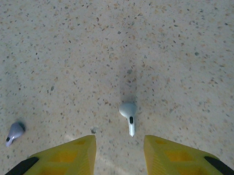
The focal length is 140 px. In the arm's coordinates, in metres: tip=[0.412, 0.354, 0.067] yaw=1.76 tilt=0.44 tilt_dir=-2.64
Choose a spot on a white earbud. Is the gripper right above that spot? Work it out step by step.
White earbud: at (128, 110)
Where the gripper would land: (126, 122)
Offset right in the image: about 0.001 m
Offset up in the image: about 0.012 m
Image right, in the arm's axes = (cos(yaw), sin(yaw)) = (cos(1.76), sin(1.76)) = (-0.188, 0.982)
Image up, in the arm's axes = (-sin(yaw), cos(yaw)) = (-0.982, -0.188)
Move = offset right * image right + offset up * image up = 0.001 * (-0.188, 0.982) + 0.012 * (-0.982, -0.188) = (-0.012, -0.001) m
Target = tip + move = (0.412, 0.354) + (-0.012, -0.001) = (0.400, 0.353) m
Distance to move = sqrt((-0.012)^2 + (-0.001)^2) = 0.012 m
Lined up (within 0.02 m)? 0.012 < 0.02, so yes
